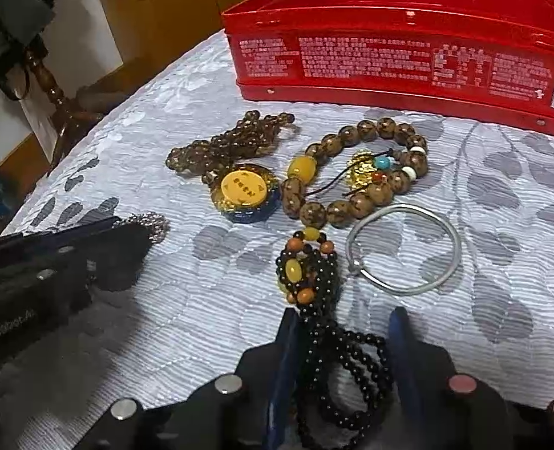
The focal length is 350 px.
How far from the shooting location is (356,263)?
132mm

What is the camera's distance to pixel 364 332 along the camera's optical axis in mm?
118

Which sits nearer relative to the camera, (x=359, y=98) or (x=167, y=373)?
(x=167, y=373)

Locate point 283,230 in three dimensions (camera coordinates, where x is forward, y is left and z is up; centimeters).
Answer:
(16.0, -0.3, -0.2)

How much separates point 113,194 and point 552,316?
24.5 centimetres

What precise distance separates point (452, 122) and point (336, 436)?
0.587 ft

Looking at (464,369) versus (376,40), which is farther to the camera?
(376,40)

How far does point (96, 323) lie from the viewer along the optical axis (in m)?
0.148

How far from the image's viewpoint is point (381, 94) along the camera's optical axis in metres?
0.199

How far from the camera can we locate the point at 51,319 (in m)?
0.098

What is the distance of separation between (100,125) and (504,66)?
12.75 inches

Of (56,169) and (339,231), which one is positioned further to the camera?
(56,169)

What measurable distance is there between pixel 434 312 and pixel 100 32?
6.521ft

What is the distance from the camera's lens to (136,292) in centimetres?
15.5

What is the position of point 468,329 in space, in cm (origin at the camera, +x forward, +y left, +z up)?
(10.8, -6.8, -3.8)

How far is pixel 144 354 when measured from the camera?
0.434 feet

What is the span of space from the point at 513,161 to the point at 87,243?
21.4cm

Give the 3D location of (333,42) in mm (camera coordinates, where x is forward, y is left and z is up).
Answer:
(186, -29, 108)

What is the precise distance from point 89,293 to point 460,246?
178 mm

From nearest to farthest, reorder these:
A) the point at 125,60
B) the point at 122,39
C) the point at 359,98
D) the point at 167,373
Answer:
the point at 167,373 → the point at 359,98 → the point at 122,39 → the point at 125,60

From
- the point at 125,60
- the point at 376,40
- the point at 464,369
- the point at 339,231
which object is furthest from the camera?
the point at 125,60

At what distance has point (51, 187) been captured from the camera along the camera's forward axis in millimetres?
243

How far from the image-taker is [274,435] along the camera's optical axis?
65 millimetres
